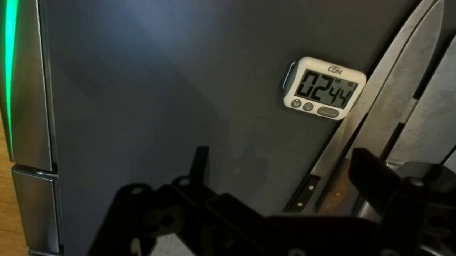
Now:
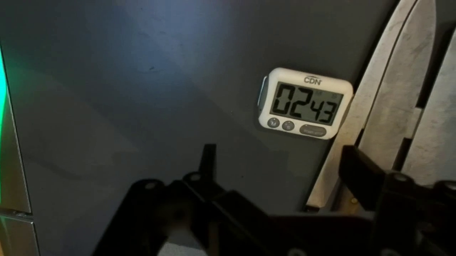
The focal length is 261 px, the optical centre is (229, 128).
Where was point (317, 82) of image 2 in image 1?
[339, 72]
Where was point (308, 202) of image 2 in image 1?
[312, 172]
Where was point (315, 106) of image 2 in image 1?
[333, 92]
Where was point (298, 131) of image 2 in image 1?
[315, 112]
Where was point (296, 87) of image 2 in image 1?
[320, 75]
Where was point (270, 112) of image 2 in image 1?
[295, 94]
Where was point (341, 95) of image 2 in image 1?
[356, 84]
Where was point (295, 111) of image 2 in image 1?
[316, 94]
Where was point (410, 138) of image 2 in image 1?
[403, 123]
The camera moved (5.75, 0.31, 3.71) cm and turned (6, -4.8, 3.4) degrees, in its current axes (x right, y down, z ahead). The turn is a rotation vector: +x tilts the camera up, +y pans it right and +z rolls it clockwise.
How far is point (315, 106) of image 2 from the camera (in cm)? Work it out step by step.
In image 1: (333, 92)
Lens distortion: small
Corrected for the turn = (333, 92) rotated by (-6, 4.8, -3.4) degrees = (356, 112)
Parallax in x = 356 - 315 = 41 px
Pixels from centre = 356 - 229 = 127 px
Depth = (focal length * move right - pixels from centre * move ahead) / parallax = (261 * 5.75 - 127 * 3.71) / 41 = (1500.75 - 471.17) / 41 = 1029.58 / 41 = 25.1 cm
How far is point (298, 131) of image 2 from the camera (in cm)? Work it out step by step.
In image 1: (315, 112)
Lens distortion: small
Corrected for the turn = (315, 112) rotated by (-6, 4.8, -3.4) degrees = (339, 133)
Parallax in x = 339 - 298 = 41 px
Pixels from centre = 339 - 229 = 110 px
Depth = (focal length * move right - pixels from centre * move ahead) / parallax = (261 * 5.75 - 110 * 3.71) / 41 = (1500.75 - 408.1) / 41 = 1092.65 / 41 = 26.7 cm
